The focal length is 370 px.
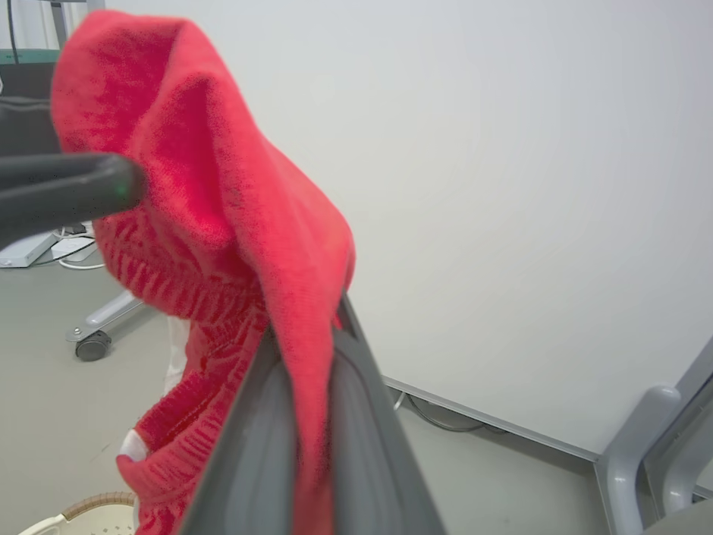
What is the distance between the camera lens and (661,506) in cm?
56.6

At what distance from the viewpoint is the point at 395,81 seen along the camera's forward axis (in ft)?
1.558

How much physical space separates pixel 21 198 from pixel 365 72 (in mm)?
488

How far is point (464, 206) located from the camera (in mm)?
515

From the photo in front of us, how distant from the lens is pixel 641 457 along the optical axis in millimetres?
590

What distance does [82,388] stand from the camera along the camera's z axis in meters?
0.642

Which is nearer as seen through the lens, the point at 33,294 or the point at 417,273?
the point at 417,273

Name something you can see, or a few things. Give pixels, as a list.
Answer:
- fabric (230, 182)

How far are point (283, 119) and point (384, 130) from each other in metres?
0.156

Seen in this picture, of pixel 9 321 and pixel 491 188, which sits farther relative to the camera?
pixel 9 321

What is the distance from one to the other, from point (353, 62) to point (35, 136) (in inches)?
18.62

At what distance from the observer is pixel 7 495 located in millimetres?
464

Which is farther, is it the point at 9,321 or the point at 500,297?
the point at 9,321

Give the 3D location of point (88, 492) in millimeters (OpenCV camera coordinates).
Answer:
(-392, 332, 494)

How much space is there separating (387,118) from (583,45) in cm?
22.3

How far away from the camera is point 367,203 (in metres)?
0.558

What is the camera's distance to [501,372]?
0.610 m

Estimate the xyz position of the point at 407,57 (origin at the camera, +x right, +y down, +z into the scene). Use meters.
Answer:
(0.062, -0.260, 0.459)
